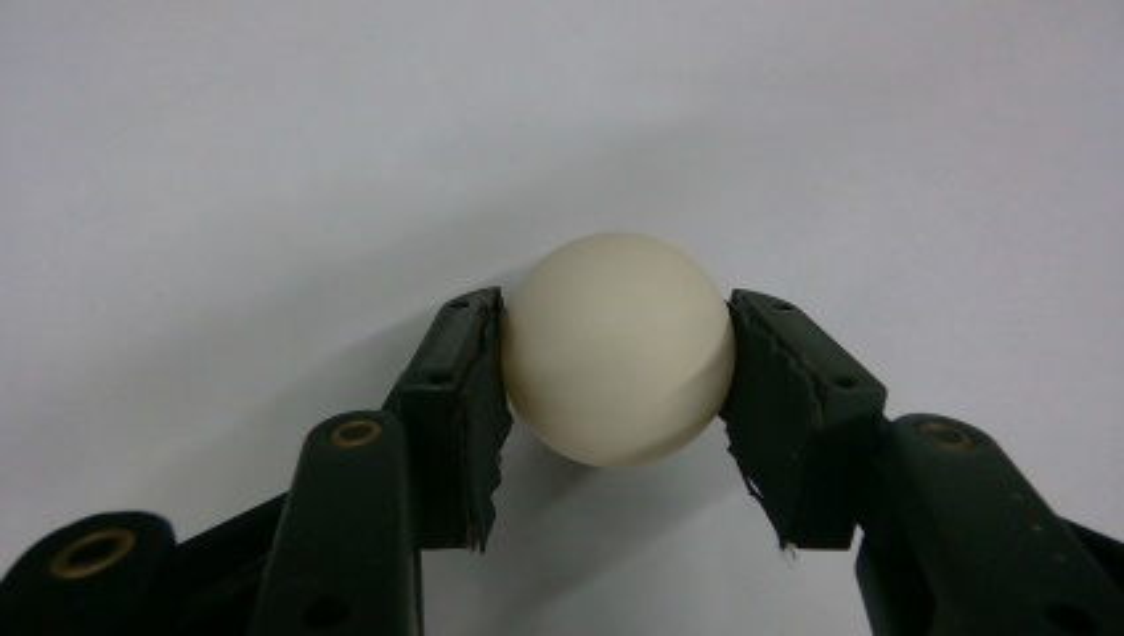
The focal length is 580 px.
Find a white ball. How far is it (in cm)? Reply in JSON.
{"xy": [618, 332], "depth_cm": 7.7}
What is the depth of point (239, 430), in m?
0.123
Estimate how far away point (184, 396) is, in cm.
12.4
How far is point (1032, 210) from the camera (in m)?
0.156
